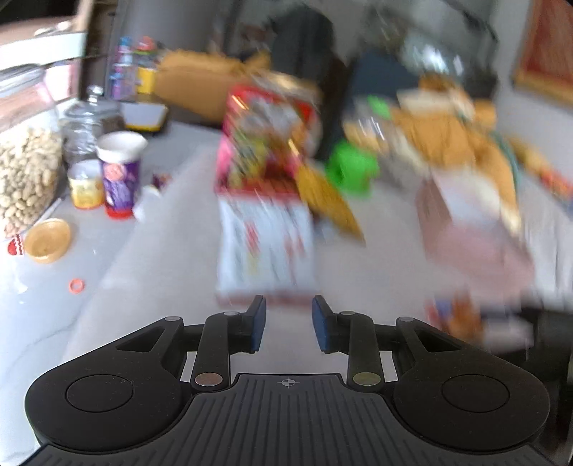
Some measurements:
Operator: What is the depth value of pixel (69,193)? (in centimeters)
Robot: 37 centimeters, roughly.
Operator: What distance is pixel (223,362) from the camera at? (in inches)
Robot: It's about 3 inches away.
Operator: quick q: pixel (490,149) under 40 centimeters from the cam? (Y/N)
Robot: N
